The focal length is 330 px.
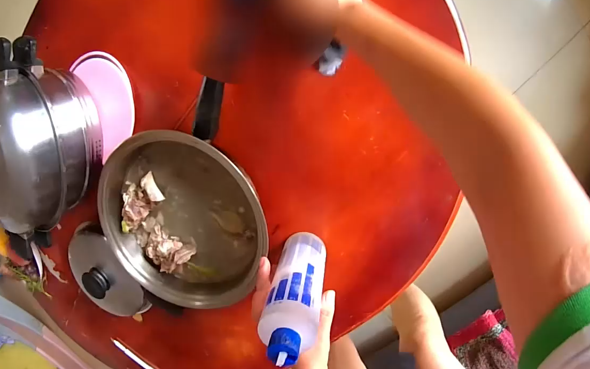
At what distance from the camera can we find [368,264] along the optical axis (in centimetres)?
49.0

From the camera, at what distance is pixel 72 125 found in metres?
0.388

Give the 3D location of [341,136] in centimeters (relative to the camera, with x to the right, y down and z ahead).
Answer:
(6.1, -6.2, 42.4)

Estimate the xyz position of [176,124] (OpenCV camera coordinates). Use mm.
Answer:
(-177, -87, 458)

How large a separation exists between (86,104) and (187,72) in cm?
16.6

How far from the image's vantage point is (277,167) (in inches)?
18.42

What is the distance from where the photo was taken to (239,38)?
40.6 centimetres

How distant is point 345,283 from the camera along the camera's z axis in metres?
0.513

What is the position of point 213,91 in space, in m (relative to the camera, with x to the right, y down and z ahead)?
(-0.094, -0.106, 0.360)

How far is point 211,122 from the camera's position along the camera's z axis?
0.384 metres

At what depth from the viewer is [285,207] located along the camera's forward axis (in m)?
0.488

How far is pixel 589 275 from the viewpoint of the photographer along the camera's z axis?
0.329 feet

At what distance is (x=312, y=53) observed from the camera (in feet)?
1.287
